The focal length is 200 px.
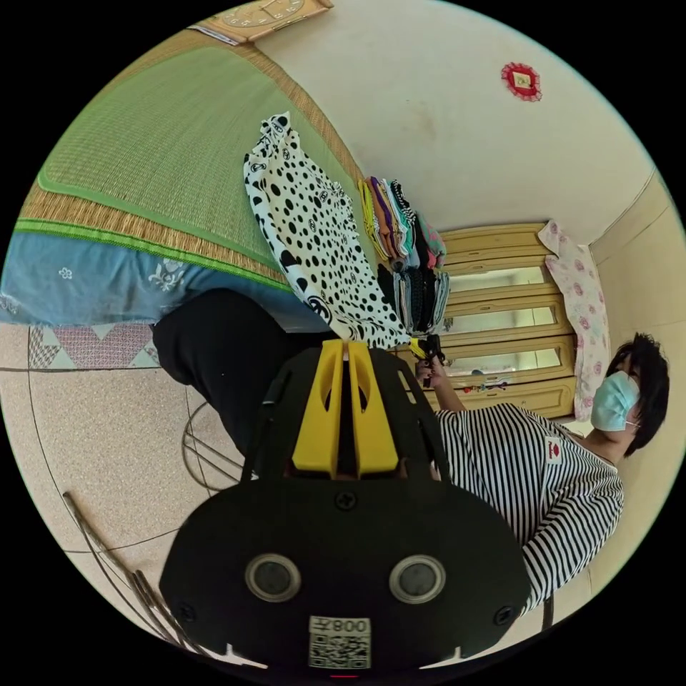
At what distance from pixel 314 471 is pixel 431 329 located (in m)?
1.339

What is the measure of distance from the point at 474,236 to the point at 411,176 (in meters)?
0.843

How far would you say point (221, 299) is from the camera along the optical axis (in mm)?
282

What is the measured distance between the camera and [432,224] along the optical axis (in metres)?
1.485

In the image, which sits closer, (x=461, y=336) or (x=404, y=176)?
(x=404, y=176)

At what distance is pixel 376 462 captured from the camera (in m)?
0.063

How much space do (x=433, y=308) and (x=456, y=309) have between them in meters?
0.474

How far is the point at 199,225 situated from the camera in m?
0.194

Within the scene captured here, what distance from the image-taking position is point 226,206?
0.232m

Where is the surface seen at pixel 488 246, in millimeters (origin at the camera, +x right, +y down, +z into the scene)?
(1222, -886, 1347)

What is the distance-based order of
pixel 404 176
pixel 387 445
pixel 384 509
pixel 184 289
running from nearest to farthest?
pixel 384 509 < pixel 387 445 < pixel 184 289 < pixel 404 176

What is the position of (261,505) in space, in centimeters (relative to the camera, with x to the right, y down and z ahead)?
(-2.4, 4.4, 4.4)

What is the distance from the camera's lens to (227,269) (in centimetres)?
23.8

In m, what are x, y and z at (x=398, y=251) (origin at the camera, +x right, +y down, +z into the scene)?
(0.295, -0.553, 1.041)

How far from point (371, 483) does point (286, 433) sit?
0.118 ft

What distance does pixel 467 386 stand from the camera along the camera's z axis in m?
1.467

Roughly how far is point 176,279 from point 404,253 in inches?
43.95

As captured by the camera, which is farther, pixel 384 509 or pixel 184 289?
pixel 184 289

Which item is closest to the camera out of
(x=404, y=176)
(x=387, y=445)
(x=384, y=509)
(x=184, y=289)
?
(x=384, y=509)

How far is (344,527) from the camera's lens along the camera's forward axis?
0.041m

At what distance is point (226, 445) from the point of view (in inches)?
29.22

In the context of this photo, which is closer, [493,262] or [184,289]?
[184,289]

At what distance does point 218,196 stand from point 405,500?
38.6 cm
